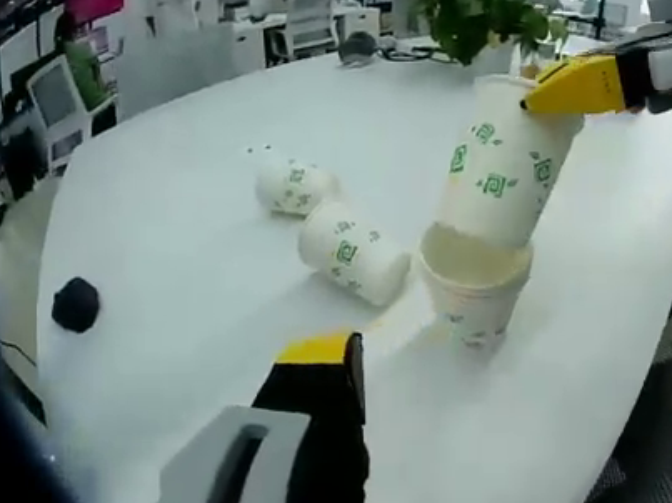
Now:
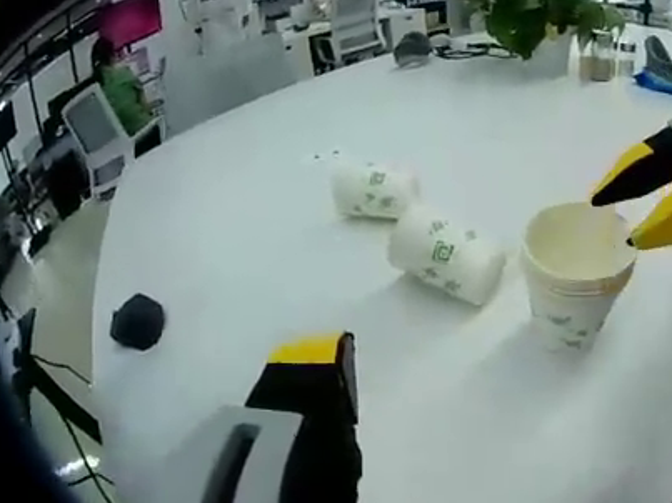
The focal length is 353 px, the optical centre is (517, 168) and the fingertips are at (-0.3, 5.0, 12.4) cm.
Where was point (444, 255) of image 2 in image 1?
[347, 255]
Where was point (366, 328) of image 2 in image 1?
[278, 323]
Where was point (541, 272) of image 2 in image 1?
[432, 275]
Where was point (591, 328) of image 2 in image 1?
[489, 331]
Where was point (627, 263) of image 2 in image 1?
[521, 269]
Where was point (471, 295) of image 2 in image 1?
[372, 295]
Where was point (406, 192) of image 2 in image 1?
[323, 190]
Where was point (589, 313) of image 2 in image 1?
[480, 317]
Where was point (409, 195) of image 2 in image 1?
[325, 193]
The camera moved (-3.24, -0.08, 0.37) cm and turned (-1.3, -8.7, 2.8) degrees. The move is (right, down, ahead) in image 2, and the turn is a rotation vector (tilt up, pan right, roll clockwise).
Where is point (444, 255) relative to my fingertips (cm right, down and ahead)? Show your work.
Match in image 1: (347, 255)
Lens distortion: too large to triangulate
Depth ≈ 26.8 cm
Right of the camera ≈ -5.7 cm
Down from the camera ≈ 6.9 cm
From the fingertips = (right, down, depth) - fingertips = (-5.7, 6.9, 26.8) - (-0.3, 5.0, 12.4) = (-5.4, 1.9, 14.4) cm
Between the fingers? no
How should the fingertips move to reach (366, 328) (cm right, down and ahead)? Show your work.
Match in image 1: (278, 323)
Lens distortion: too large to triangulate
Depth ≈ 25.9 cm
Right of the camera ≈ -12.9 cm
Down from the camera ≈ 13.8 cm
From the fingertips = (right, down, depth) - fingertips = (-12.9, 13.8, 25.9) - (-0.3, 5.0, 12.4) = (-12.6, 8.8, 13.5) cm
Between the fingers? no
